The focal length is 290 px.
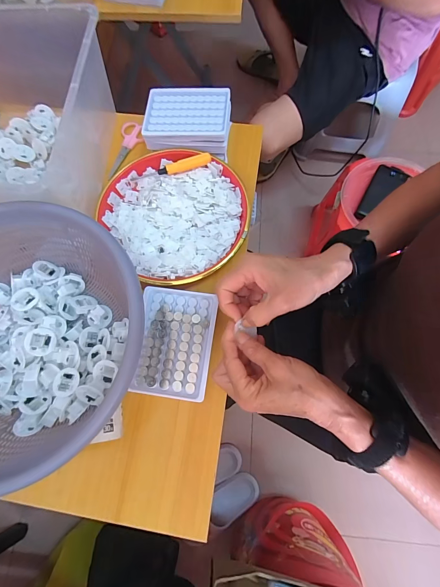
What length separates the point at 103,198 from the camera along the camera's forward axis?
0.441m

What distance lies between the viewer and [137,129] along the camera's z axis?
500mm

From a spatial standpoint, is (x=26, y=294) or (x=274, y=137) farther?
(x=274, y=137)

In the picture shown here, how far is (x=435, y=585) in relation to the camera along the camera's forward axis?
2.454 ft

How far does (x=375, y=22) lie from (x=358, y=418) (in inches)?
32.96

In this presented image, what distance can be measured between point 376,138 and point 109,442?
1.074 m

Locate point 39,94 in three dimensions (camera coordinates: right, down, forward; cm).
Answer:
(-33.3, -36.7, 53.9)

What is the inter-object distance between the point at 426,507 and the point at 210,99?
57.2 cm

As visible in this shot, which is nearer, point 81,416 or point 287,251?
point 81,416

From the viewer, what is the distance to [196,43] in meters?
1.012

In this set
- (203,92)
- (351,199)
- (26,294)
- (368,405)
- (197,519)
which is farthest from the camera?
(351,199)

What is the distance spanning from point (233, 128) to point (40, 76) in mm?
345

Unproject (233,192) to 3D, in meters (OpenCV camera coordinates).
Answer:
(0.020, -0.152, 0.438)

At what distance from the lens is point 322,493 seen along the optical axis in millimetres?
788

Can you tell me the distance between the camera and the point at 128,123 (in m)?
0.501

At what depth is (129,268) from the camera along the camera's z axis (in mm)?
323

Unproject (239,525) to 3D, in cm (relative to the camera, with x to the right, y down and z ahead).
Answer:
(4.7, 57.0, 71.9)

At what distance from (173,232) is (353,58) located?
2.151ft

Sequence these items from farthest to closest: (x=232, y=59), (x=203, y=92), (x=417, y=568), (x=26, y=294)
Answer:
(x=232, y=59) > (x=417, y=568) > (x=203, y=92) > (x=26, y=294)

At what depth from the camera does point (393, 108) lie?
0.867 meters

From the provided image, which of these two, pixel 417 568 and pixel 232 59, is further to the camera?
pixel 232 59

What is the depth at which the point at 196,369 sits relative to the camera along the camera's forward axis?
344 mm

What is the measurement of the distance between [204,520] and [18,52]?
711 millimetres
